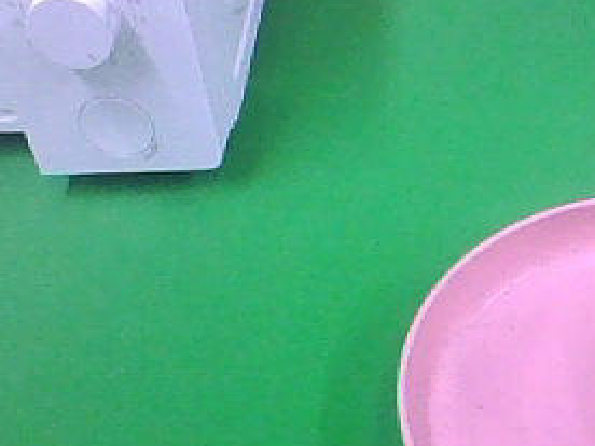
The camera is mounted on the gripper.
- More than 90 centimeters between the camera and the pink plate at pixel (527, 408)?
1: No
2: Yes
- 1
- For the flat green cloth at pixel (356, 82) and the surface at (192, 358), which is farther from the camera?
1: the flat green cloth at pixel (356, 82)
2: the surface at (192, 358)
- 1
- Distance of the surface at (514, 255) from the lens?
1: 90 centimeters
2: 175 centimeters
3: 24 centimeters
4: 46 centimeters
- 4
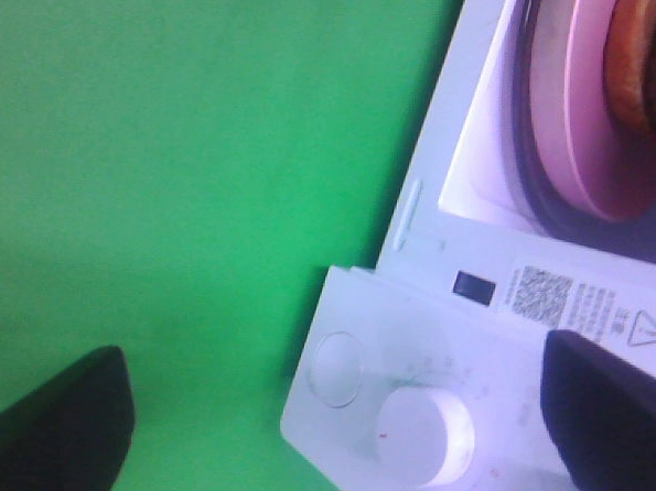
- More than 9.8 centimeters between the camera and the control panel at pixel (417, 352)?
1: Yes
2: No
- 1
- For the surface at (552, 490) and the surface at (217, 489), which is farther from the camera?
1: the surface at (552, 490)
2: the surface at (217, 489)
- 2
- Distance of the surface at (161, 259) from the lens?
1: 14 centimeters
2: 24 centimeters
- 2
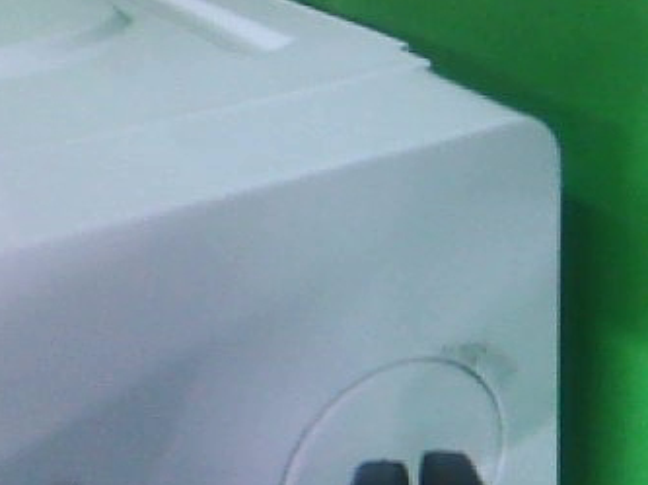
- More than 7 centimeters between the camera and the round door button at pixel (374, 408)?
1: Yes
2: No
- 1
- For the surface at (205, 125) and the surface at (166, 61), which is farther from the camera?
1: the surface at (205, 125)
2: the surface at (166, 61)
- 2
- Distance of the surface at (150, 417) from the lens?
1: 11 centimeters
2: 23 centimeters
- 1
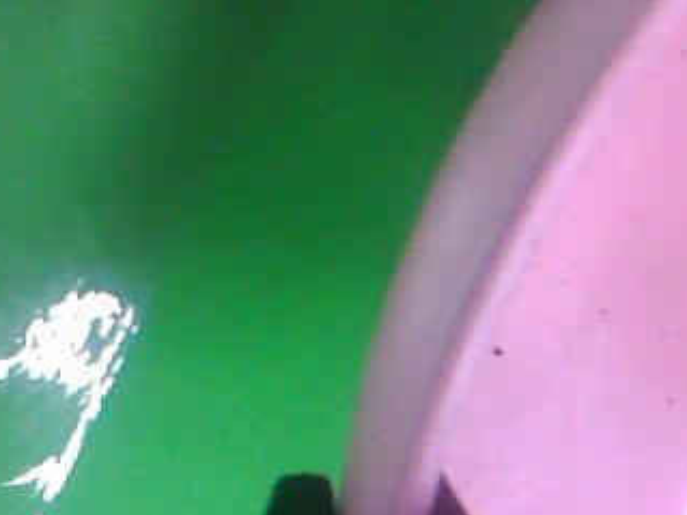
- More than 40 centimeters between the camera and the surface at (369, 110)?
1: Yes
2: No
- 2
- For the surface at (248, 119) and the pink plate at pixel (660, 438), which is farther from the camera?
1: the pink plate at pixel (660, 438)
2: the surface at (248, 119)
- 2
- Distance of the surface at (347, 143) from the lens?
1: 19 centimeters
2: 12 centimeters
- 1
